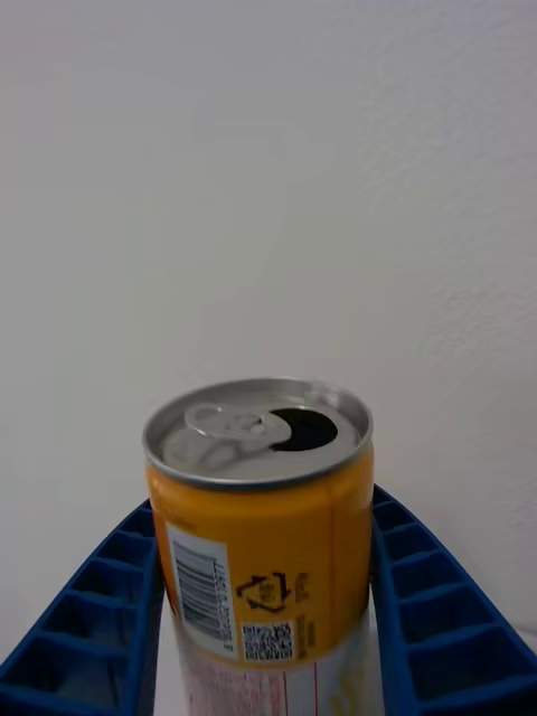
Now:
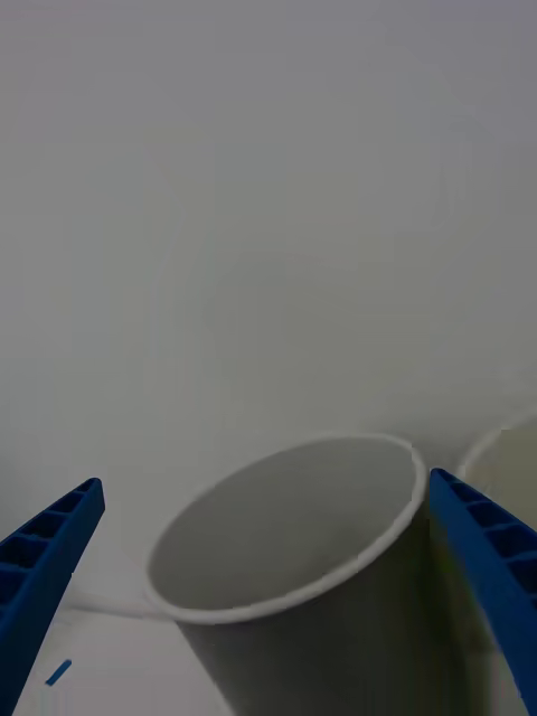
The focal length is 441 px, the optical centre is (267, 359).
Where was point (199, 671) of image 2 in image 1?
out of view
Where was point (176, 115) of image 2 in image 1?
out of view
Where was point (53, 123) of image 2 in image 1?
out of view
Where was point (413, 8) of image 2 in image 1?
out of view
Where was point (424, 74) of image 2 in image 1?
out of view
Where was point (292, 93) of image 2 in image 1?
out of view
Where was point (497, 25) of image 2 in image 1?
out of view
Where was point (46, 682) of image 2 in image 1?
out of view
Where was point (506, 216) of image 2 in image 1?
out of view
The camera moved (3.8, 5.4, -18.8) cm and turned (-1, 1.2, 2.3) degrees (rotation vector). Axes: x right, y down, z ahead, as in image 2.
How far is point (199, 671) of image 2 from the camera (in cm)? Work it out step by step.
Match in image 1: out of view, so can't triangulate
Estimated depth ≈ 48.9 cm
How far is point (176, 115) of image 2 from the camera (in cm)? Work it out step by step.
Match in image 1: out of view, so can't triangulate
Estimated depth ≈ 35.7 cm
